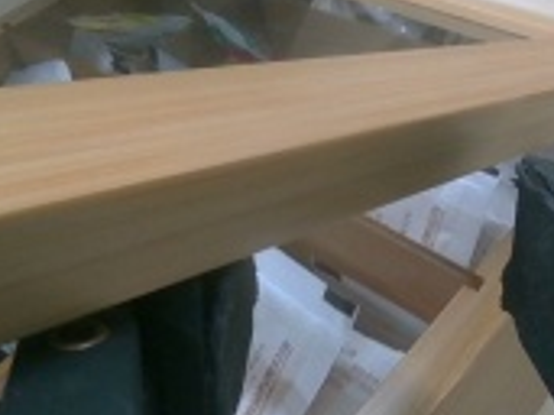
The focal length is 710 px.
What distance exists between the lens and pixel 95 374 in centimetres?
6.3

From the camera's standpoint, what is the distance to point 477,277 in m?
0.15

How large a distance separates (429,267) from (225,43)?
5.15 inches

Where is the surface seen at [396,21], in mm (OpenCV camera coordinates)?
(40, -62, 228)

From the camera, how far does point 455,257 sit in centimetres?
19.5

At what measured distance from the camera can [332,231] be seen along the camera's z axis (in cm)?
18.3

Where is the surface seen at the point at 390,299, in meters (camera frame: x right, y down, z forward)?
(0.030, 0.024, 0.184)

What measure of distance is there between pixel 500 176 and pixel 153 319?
135 millimetres

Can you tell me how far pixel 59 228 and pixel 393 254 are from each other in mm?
119

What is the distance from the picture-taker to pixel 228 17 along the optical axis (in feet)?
0.87

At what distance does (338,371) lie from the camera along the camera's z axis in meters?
0.17

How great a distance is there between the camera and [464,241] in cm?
19.3

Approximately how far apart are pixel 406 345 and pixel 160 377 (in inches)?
4.33

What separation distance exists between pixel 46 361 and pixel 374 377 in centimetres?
12.0

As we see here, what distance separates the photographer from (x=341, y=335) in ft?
0.54

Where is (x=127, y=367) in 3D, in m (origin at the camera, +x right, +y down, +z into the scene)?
(-0.013, 0.014, 0.064)

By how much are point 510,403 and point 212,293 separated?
127mm

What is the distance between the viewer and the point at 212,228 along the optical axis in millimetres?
72
